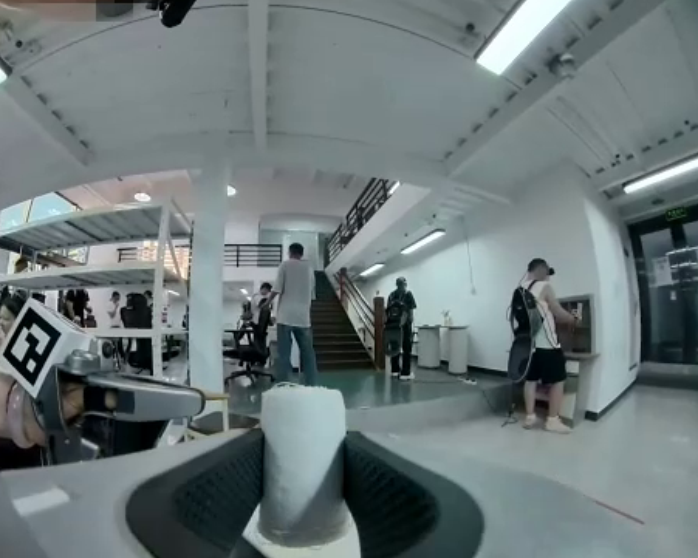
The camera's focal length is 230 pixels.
How far is the spot at pixel 502,204 from where the picture was taken?

326 centimetres

the spot at pixel 246,354 further from lens than the spot at pixel 454,401
Write 1 for yes and 0 for no.

1

Who's farther from the camera here, the spot at pixel 472,401 or the spot at pixel 461,374?

the spot at pixel 461,374

how far away is the spot at pixel 435,170 from the camera in this shot

263 centimetres

how far the spot at pixel 246,354 from the spot at pixel 435,170

319 centimetres

What's the distance between the spot at pixel 492,234 and the spot at pixel 454,401?

250 centimetres

distance from camera to the spot at pixel 492,234?

341 centimetres

